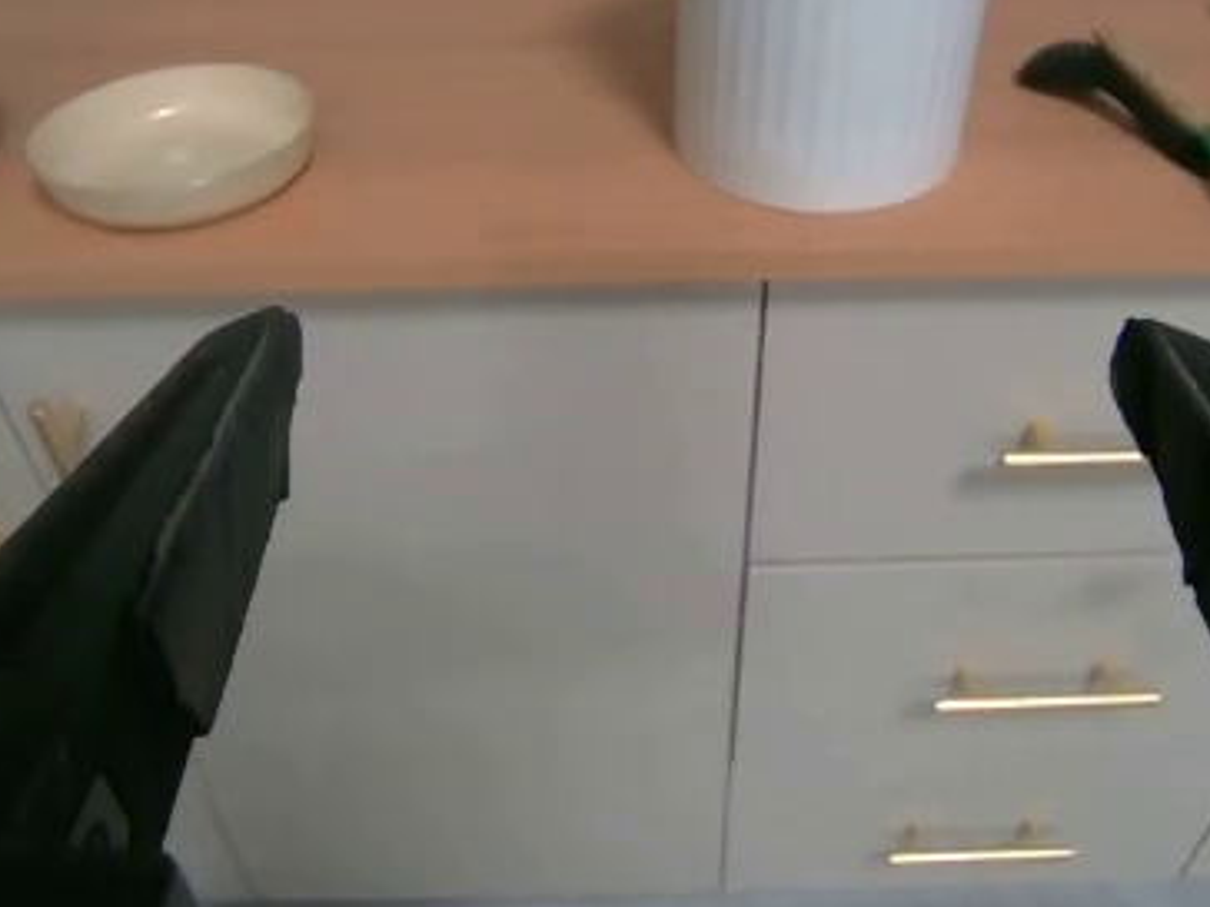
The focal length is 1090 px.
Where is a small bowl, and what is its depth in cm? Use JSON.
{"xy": [177, 144], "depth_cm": 54.2}
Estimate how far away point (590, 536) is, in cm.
59.7
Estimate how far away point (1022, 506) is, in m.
0.596
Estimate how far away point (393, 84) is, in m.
0.594
